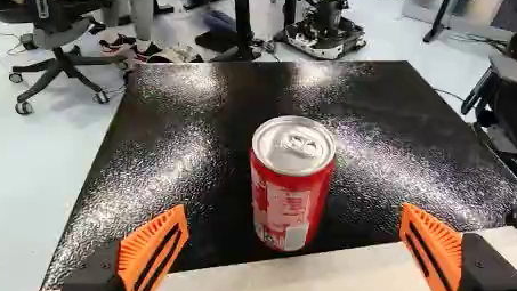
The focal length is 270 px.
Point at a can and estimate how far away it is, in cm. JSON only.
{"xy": [295, 148], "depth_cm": 18.1}
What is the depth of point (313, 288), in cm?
20.7
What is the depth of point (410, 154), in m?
0.326
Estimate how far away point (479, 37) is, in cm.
286.2
